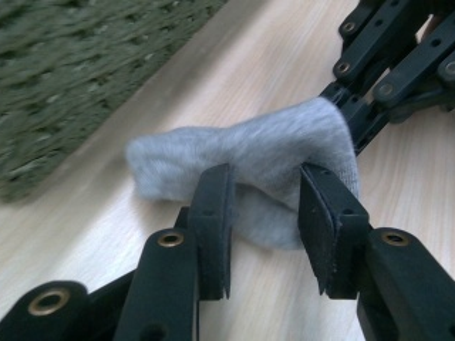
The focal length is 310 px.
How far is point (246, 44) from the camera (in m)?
0.204
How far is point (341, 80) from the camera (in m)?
0.135
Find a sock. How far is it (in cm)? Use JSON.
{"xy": [255, 149], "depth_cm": 8.9}
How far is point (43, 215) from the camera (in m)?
0.118
